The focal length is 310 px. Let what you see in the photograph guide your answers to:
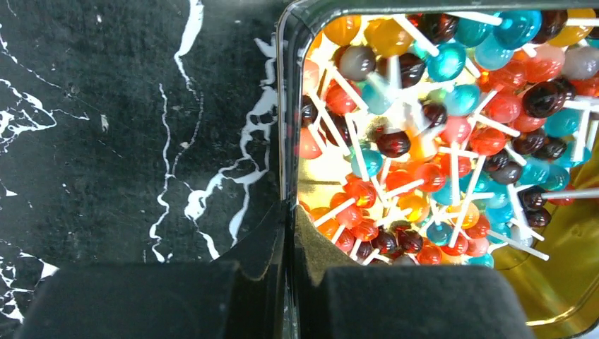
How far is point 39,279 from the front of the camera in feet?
0.554

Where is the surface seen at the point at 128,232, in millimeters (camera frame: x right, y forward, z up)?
(-94, 172, -34)

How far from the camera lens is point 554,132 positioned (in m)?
0.149

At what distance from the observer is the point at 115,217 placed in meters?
0.165

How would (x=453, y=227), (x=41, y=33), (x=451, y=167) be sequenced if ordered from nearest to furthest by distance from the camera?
(x=41, y=33) → (x=451, y=167) → (x=453, y=227)

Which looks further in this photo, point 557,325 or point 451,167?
point 557,325

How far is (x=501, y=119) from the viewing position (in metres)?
0.138

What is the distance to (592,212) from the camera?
0.163 m

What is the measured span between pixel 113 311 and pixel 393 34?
12.1 cm

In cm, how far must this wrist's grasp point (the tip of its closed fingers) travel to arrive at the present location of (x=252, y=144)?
4.4

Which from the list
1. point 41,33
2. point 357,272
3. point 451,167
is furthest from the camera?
point 451,167

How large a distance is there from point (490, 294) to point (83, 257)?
200mm

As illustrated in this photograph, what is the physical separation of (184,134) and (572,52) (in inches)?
7.17

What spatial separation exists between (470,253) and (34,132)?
23.2 cm

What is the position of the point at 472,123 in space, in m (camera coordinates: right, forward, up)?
(0.081, 0.138, 0.022)

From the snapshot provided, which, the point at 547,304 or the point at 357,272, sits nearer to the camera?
the point at 357,272

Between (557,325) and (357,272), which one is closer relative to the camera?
(357,272)

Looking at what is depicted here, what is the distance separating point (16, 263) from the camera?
160 millimetres

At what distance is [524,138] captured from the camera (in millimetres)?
146

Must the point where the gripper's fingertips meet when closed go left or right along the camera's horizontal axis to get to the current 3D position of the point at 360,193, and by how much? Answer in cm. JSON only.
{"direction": "right", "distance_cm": 3.6}

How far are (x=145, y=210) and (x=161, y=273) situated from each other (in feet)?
0.500

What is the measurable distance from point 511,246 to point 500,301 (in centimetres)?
19.0

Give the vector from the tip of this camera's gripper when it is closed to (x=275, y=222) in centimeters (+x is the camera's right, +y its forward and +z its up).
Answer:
(-0.5, -3.5, -0.1)

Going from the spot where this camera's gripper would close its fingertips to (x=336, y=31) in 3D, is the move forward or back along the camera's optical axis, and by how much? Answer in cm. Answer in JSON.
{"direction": "back", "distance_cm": 3.8}

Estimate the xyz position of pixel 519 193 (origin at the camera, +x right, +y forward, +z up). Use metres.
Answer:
(0.122, 0.163, -0.011)

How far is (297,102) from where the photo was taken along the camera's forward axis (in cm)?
9.4

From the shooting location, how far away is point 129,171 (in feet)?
0.510
